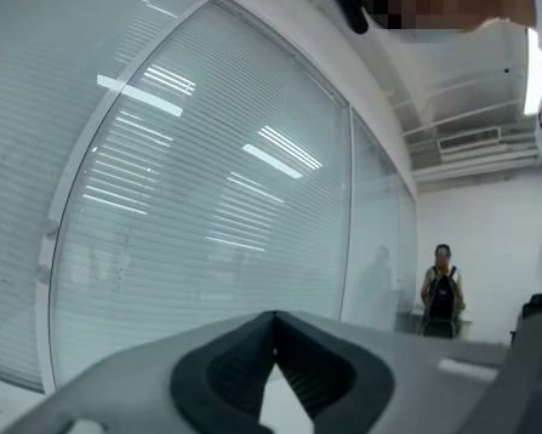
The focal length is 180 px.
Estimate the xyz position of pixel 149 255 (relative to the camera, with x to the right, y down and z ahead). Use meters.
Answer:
(-0.377, 0.118, 0.496)

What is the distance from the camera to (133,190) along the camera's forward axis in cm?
48.4

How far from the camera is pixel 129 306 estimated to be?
43.3 cm

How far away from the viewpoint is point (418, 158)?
3.281m

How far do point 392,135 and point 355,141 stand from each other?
1.558 m

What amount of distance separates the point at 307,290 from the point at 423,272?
340.9 centimetres

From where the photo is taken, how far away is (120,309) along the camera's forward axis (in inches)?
16.31

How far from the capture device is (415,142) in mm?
3237

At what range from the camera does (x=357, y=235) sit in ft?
4.361

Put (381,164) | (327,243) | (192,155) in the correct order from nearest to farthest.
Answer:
(192,155) → (327,243) → (381,164)

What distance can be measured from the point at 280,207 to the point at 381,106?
2.721 meters

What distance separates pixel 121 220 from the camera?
45.3 cm

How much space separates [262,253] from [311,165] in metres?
0.610

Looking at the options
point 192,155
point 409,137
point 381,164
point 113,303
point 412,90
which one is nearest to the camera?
point 113,303

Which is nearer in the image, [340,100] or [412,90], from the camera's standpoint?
[340,100]

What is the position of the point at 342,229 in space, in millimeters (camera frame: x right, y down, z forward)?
(489, 85, 1209)

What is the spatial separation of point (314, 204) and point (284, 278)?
1.485 ft

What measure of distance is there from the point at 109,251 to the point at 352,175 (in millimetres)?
1521

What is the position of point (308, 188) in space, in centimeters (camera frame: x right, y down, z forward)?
(21.2, -16.1, 101.8)

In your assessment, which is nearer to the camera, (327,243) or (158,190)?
(158,190)

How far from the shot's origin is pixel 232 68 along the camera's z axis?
0.768m

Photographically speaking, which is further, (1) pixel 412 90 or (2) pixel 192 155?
(1) pixel 412 90

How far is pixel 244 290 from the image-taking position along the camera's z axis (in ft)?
2.285
